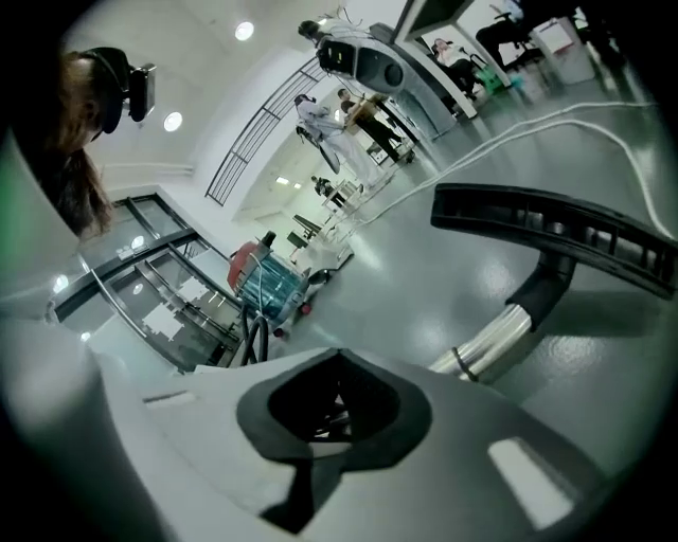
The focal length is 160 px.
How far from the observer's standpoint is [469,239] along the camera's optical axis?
0.814 ft

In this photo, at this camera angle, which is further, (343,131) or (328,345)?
(343,131)

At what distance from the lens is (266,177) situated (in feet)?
14.295

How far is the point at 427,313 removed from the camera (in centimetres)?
23.6

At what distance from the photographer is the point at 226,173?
3816mm

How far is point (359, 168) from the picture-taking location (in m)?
1.814

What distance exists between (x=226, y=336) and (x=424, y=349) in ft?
10.459

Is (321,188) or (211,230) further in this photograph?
(321,188)

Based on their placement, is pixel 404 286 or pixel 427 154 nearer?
pixel 404 286

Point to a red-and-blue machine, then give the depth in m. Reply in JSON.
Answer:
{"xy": [266, 281], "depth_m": 0.693}

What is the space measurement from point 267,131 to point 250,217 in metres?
3.079

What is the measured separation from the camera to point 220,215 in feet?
13.529

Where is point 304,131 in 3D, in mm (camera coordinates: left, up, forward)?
(476, 1777, 1653)

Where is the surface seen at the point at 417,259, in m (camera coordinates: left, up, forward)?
(-0.175, 0.021, 0.344)

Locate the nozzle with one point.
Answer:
[551,238]

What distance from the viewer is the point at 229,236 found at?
12.638 feet

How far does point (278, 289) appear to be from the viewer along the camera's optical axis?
28.18 inches

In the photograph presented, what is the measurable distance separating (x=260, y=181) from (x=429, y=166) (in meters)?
5.081

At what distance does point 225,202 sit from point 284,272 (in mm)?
5242
